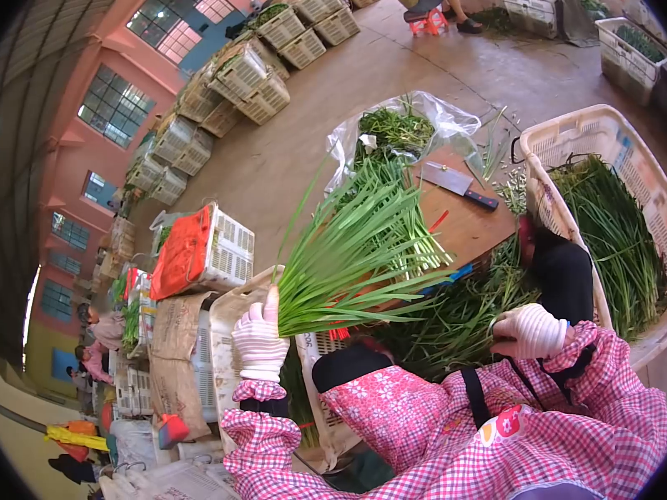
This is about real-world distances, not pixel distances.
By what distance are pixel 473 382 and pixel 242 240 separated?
53.50 inches

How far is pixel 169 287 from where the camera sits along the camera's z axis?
48.41 inches

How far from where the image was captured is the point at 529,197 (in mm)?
647

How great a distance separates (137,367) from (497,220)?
122.22 inches

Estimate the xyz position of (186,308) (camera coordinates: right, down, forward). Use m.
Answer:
(-0.720, 0.293, 1.093)

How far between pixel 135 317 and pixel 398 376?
1.994 m

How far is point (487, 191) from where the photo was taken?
1.969ft

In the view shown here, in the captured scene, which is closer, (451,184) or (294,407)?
(451,184)

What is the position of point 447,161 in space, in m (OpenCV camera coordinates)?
(0.349, -0.268, 0.697)

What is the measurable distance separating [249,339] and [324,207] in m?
0.268

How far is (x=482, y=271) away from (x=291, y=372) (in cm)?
75.2

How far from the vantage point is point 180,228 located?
1.412 metres

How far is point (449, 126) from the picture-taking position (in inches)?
29.88

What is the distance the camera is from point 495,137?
0.917 m

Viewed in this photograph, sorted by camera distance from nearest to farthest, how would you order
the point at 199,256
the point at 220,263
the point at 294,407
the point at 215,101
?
the point at 294,407 → the point at 199,256 → the point at 220,263 → the point at 215,101

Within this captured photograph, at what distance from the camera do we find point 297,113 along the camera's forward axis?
2.069 m

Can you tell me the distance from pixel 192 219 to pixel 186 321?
1.998ft

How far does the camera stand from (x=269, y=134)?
2110 mm

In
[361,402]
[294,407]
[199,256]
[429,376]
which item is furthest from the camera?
[199,256]

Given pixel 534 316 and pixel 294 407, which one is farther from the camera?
pixel 294 407

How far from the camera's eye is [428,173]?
0.712m

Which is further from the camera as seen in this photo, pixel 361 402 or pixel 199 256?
pixel 199 256

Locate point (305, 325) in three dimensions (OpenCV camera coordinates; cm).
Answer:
(-4.3, 11.7, 38.4)
